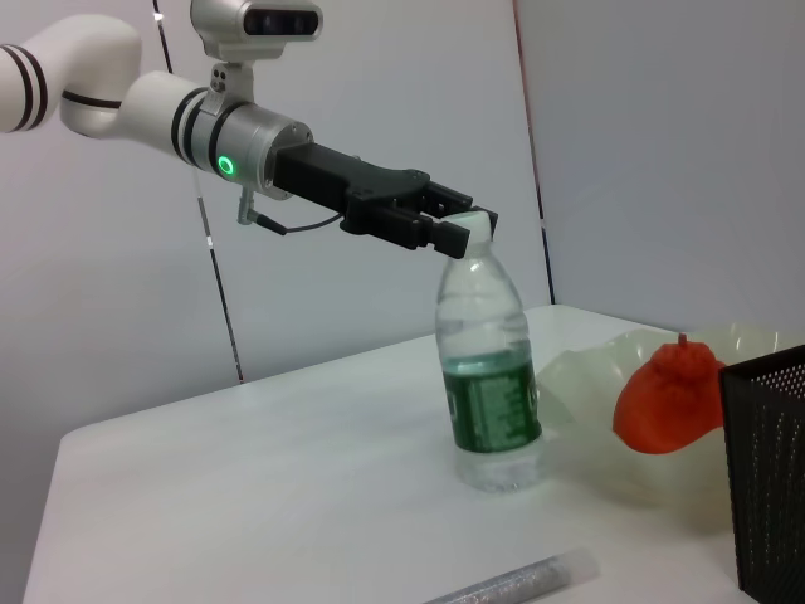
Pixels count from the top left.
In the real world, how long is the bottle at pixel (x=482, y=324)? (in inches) The overall length of the bottle at pixel (x=482, y=324) works out to 7.1 inches.
